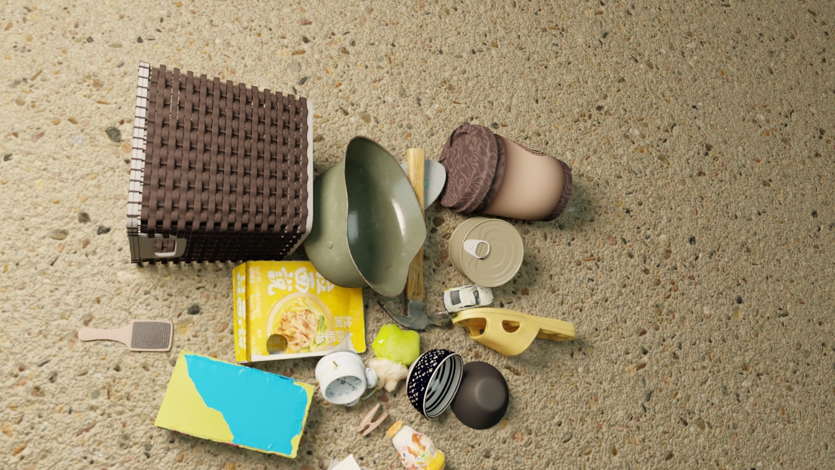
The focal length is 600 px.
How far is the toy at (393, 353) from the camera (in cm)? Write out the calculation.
Edge pixels: (390, 323), (390, 392)
Real span ~ 12.3 cm
Span in pixels = 392 - 323 = 69 px
Depth = focal length * real span / span in pixels = 600 * 12.3 / 69 = 107.0 cm
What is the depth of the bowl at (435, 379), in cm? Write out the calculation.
Edge pixels: (435, 348), (435, 417)
Real span ~ 12.1 cm
Span in pixels = 417 - 348 = 69 px
Depth = focal length * real span / span in pixels = 600 * 12.1 / 69 = 105.2 cm
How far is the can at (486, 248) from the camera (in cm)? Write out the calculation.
Edge pixels: (448, 252), (524, 252)
Real span ~ 14.4 cm
Span in pixels = 524 - 448 = 76 px
Depth = focal length * real span / span in pixels = 600 * 14.4 / 76 = 113.7 cm
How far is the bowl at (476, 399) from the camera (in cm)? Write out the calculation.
Edge pixels: (479, 361), (479, 429)
Real span ~ 12.5 cm
Span in pixels = 429 - 361 = 68 px
Depth = focal length * real span / span in pixels = 600 * 12.5 / 68 = 110.3 cm
